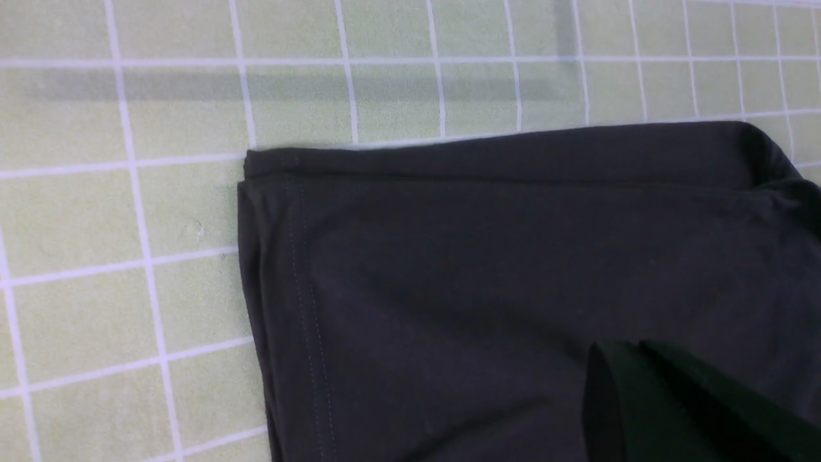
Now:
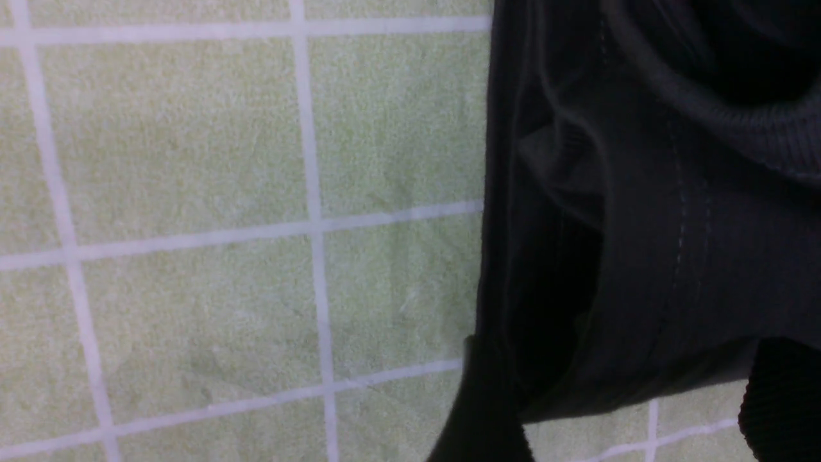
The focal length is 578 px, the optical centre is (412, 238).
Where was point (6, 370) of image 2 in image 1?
out of view
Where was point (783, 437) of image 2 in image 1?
on the gripper
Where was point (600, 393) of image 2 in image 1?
out of view
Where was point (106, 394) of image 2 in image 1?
out of view
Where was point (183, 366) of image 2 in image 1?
out of view
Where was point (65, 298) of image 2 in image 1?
out of view
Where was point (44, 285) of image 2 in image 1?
out of view
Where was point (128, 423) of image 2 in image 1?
out of view
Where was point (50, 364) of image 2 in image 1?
out of view
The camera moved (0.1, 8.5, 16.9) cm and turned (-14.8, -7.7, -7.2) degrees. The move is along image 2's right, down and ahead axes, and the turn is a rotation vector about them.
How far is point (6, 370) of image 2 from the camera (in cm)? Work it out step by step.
Match in image 1: out of view, so can't triangulate
Depth ≈ 11.5 cm
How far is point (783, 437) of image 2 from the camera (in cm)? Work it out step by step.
Match in image 1: it moves with the camera, so can't triangulate
Depth ≈ 9.9 cm
